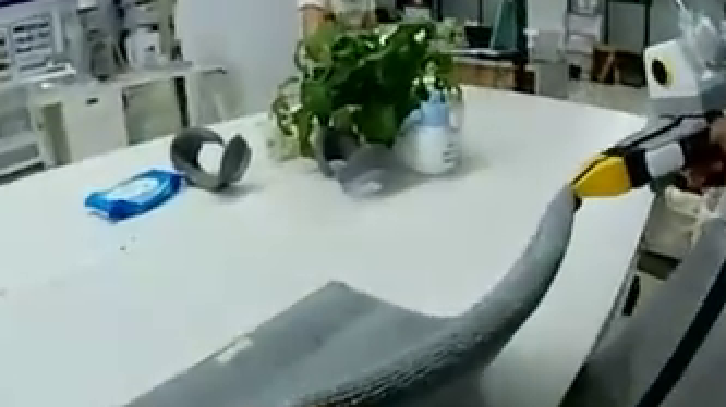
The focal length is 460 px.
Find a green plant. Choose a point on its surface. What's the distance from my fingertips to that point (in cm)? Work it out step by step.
Where the fingertips would meet: pixel (302, 385), depth ≈ 12.4 cm
Green plant: pixel (363, 79), depth ≈ 83.3 cm
Ahead = object depth − fingertip depth = 83.3 − 12.4 = 70.9 cm
Right of the fingertips ≈ 9.9 cm
Down from the fingertips ≈ -28.9 cm
Total distance = √(ahead² + right² + down²) = √(70.9² + 9.9² + (-28.9)²) = 77.2 cm
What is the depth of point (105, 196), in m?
0.779
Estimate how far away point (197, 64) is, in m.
3.611
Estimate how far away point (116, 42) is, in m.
3.392
